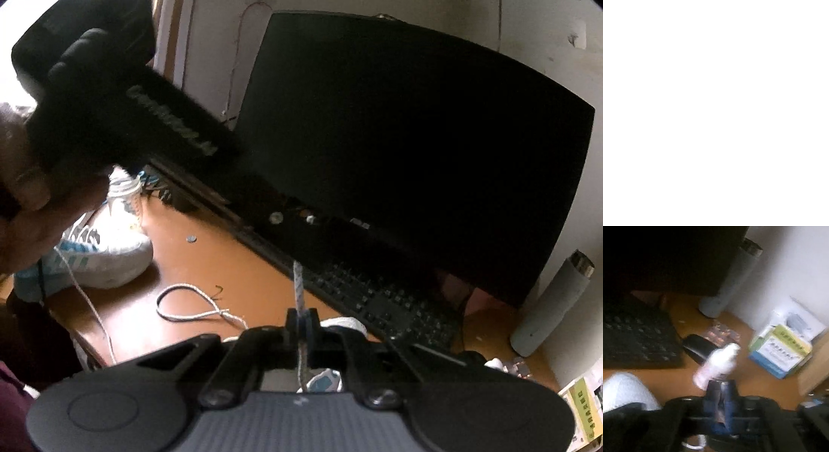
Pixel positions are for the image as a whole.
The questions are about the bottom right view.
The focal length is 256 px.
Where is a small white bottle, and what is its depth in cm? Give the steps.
Location: (716, 362)
Edge pixels: (707, 358), (728, 374)
Span in pixels = √((728 - 707)² + (374 - 358)²) = 26 px
Physical span ≈ 4.5 cm
Distance = focal length · physical span / span in pixels = 256 · 4.5 / 26 = 44.3 cm
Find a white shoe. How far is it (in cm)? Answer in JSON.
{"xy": [622, 395], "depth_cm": 29.8}
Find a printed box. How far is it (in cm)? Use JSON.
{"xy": [780, 350], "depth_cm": 57.8}
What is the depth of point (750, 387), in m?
0.537
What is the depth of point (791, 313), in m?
0.635
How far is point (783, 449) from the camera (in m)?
0.064
